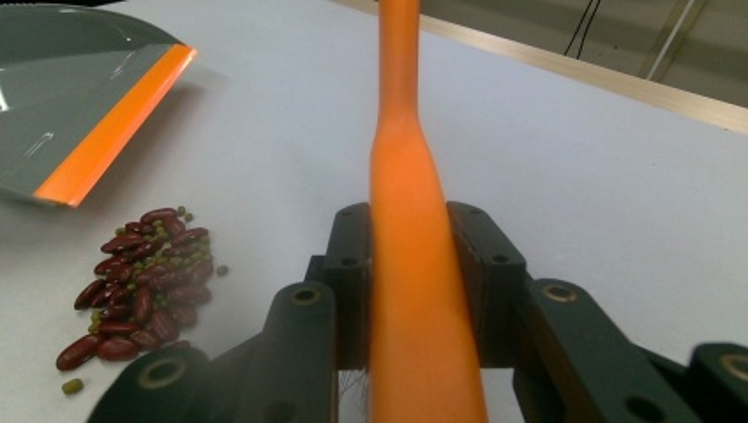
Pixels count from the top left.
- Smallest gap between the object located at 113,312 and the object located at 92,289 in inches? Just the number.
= 0.4
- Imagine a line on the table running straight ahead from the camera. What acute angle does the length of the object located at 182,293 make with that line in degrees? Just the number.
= 84
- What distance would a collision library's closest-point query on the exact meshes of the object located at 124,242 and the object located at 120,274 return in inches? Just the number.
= 0.4
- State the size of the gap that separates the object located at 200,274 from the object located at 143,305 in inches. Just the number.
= 0.6
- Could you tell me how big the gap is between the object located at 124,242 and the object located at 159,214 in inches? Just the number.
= 0.4
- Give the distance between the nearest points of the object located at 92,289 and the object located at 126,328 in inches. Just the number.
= 0.6
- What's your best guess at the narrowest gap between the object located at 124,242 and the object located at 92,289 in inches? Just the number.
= 0.6
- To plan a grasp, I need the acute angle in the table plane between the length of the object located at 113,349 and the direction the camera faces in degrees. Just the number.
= 86
